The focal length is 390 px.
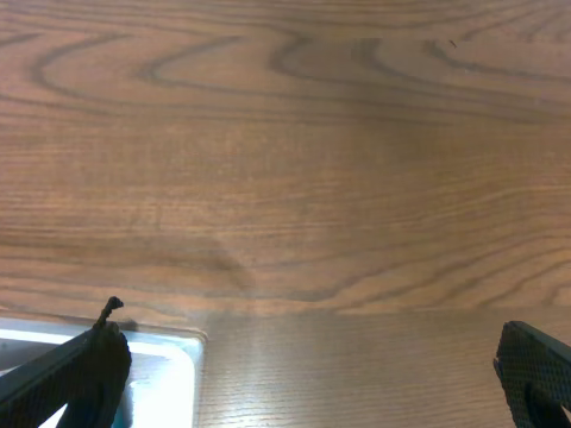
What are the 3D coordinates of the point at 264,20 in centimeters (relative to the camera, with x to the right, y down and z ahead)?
(-2.2, -20.7, 41.2)

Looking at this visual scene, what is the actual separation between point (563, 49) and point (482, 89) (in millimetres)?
113

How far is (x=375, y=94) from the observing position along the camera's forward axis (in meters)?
0.404

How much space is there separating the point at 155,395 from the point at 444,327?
281 millimetres

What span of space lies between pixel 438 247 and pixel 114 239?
318 millimetres

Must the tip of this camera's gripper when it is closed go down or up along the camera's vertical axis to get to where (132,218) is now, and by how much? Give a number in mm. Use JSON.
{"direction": "up", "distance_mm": 30}

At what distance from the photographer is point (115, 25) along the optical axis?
407 millimetres

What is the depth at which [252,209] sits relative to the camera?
385 mm

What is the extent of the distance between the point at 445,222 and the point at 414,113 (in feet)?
0.394

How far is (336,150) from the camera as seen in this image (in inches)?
15.54

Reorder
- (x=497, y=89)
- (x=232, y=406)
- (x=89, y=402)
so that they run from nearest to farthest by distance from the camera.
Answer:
1. (x=89, y=402)
2. (x=232, y=406)
3. (x=497, y=89)

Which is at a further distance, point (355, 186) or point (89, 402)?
point (355, 186)

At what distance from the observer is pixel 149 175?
38.8 cm

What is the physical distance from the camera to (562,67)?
16.23 inches

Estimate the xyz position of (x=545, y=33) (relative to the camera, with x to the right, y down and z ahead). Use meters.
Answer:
(0.297, -0.206, 0.417)

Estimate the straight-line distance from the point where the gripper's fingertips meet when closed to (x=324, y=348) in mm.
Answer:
290

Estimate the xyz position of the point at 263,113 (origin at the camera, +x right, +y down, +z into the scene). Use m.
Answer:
(-0.022, -0.103, 0.399)

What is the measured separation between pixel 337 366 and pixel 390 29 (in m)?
0.358

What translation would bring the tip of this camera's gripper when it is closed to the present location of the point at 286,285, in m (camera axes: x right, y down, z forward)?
(-0.004, 0.035, 0.280)

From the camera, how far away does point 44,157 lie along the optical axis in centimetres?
38.8

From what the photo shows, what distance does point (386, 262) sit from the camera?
1.247ft

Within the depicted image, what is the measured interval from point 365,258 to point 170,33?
307 millimetres

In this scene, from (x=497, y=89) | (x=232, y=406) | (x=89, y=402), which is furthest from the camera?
(x=497, y=89)

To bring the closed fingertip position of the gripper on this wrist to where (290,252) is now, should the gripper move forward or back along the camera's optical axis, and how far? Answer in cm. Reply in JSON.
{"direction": "forward", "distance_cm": 28.5}

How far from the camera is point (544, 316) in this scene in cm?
37.4

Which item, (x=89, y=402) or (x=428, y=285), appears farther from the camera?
(x=428, y=285)
